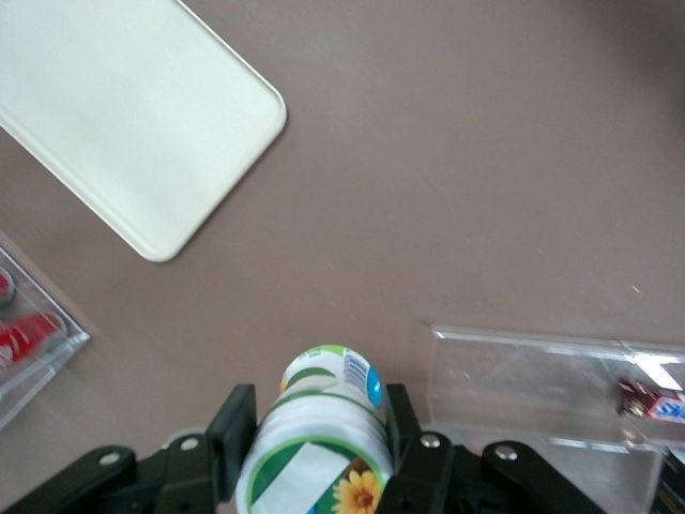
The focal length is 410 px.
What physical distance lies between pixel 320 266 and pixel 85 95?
36.6cm

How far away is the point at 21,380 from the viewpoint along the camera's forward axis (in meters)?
0.525

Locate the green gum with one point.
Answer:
(318, 427)

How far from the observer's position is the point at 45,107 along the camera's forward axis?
51.9cm

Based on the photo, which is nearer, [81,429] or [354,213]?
[354,213]

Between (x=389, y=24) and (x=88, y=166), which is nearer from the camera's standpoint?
(x=389, y=24)

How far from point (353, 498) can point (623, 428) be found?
0.521m

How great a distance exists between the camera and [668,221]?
18.81 inches

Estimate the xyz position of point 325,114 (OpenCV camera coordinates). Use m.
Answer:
(-0.026, -0.173, 0.495)

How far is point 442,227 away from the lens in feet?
1.638

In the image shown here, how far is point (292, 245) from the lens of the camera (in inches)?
20.32

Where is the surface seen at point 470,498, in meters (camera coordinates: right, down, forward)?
(0.028, 0.056, 0.095)

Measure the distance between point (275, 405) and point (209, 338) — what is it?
0.420m

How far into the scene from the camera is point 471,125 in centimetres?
48.4

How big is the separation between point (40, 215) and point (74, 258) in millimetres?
71

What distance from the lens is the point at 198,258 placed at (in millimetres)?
527

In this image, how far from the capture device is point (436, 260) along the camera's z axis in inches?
19.85

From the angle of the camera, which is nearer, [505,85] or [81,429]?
[505,85]
